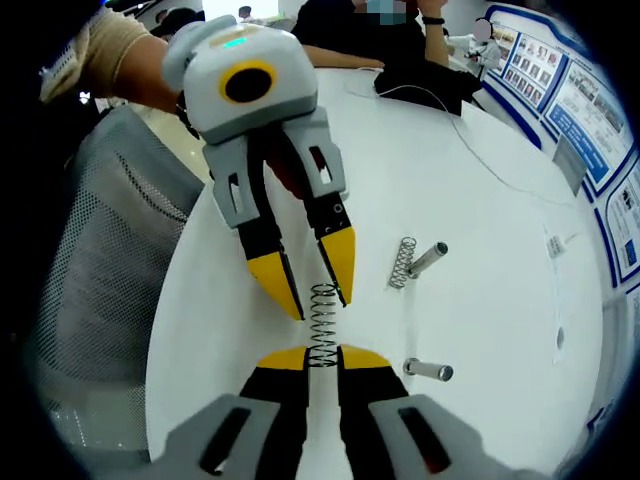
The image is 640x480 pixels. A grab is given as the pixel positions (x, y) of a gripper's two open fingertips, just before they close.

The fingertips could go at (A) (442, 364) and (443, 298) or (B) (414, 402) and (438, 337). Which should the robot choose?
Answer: B

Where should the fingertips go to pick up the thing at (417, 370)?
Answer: [[419, 389], [431, 350]]

